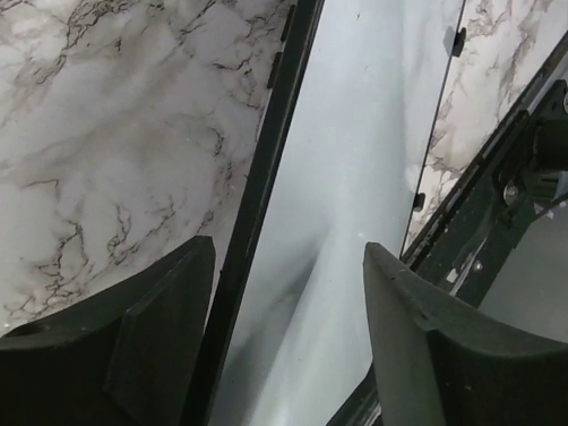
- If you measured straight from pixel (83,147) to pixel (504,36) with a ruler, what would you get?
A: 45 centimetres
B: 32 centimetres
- A
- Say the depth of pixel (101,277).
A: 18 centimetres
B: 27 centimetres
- B
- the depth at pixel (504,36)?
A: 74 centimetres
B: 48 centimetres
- B
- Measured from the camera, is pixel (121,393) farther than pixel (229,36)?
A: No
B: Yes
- A
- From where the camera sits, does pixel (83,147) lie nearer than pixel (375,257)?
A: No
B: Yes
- A
